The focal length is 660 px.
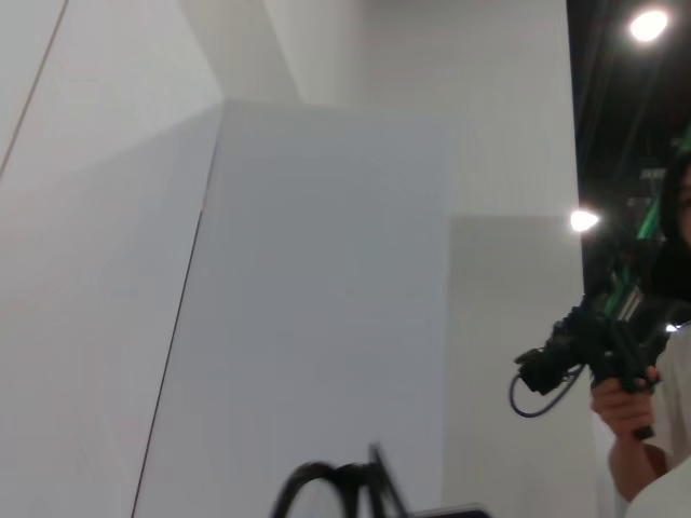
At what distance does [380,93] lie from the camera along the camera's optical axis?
8.297 ft

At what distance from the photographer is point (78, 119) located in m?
0.722

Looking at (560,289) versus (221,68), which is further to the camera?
(560,289)

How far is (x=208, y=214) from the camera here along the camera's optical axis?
104.8 centimetres

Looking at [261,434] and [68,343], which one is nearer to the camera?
[68,343]

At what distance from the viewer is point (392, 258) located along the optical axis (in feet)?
3.285

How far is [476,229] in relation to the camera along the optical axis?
2142mm

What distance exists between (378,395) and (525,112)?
5.420 ft

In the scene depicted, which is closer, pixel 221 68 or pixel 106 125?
pixel 106 125

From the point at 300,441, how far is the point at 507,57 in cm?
194.7

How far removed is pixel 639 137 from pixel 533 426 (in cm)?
276.4

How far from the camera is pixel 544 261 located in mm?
2022

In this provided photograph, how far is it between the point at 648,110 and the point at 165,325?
3629 mm

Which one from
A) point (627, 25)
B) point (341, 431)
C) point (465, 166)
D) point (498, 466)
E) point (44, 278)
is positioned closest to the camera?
point (44, 278)

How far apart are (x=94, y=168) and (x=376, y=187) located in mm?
457

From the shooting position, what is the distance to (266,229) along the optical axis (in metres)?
1.033

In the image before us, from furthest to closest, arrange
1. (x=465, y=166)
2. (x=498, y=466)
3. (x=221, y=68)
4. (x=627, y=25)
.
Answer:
1. (x=627, y=25)
2. (x=465, y=166)
3. (x=498, y=466)
4. (x=221, y=68)

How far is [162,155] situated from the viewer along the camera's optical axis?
0.919 m

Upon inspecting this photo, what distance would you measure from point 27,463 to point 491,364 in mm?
1488

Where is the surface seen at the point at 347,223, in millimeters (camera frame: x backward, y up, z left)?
(-1031, 60, -14)

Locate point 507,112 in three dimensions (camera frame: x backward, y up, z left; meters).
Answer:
(-2.308, 0.522, -0.592)

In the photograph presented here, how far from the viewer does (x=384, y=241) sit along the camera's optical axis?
1.015 meters

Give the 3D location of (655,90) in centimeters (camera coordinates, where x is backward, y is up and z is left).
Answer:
(-367.0, 95.2, -175.4)
